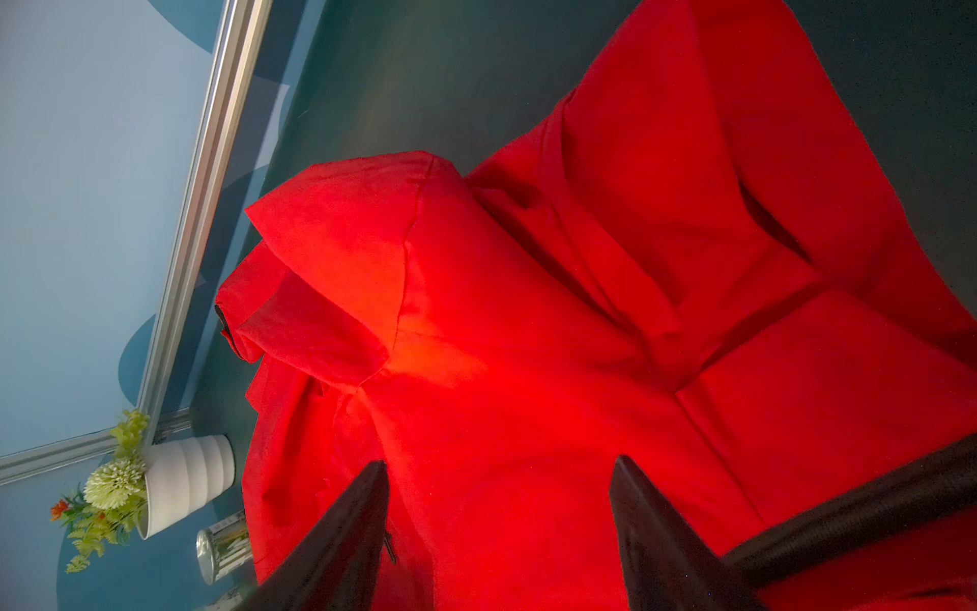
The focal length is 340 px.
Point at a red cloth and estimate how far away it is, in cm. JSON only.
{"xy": [669, 291], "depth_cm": 16.3}
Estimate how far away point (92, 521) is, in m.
0.49
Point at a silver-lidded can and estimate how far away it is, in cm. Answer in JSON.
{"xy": [222, 539], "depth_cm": 54.0}
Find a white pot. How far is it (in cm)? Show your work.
Location: (188, 465)
Endpoints: (160, 444), (196, 510)
Span in the image = √((196 − 160)² + (510 − 444)²) = 75 px
Physical span ≈ 11.9 cm
Depth = focal length × physical span ÷ span in the image = 340 × 11.9 ÷ 75 = 53.9 cm
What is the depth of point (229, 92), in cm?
38.1
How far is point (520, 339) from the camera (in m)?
0.17
